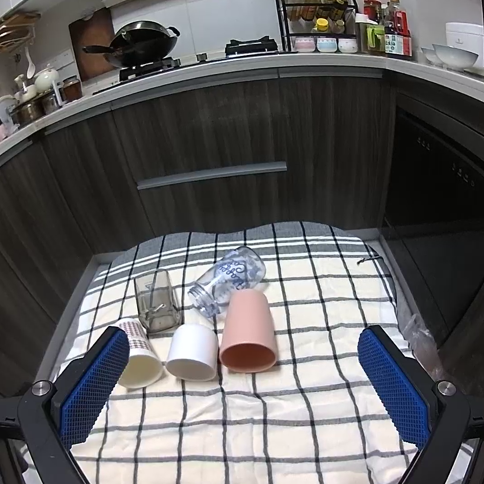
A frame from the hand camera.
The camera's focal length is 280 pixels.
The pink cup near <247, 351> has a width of 2.6 inches.
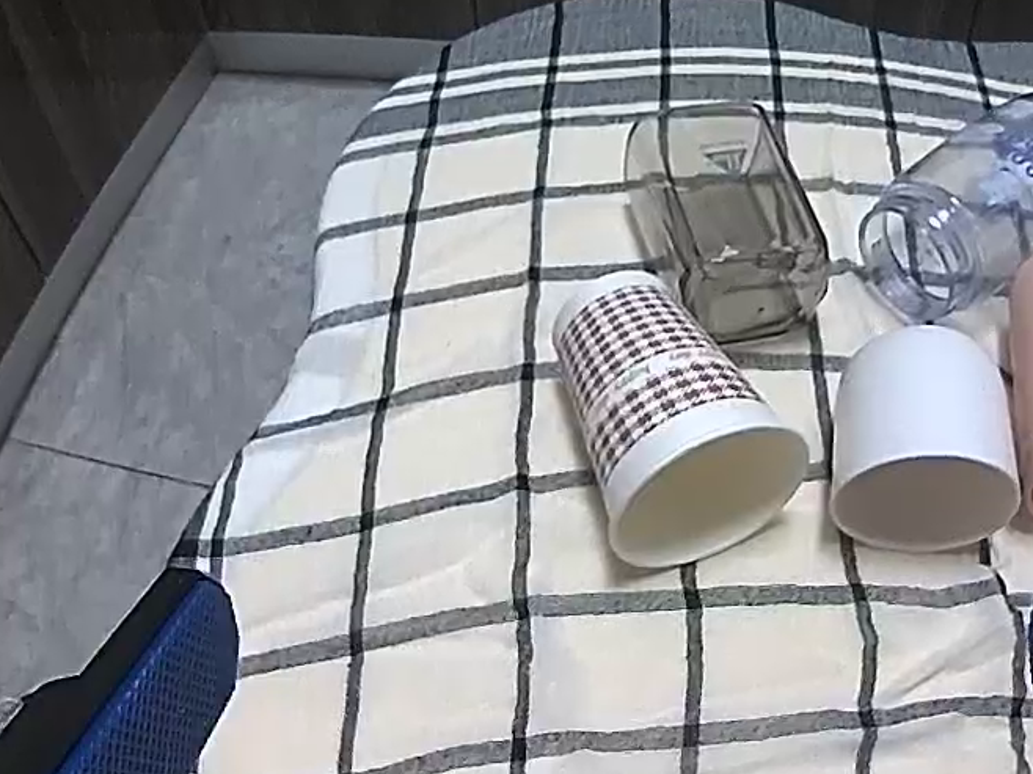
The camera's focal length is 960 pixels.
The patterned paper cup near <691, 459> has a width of 2.3 inches.
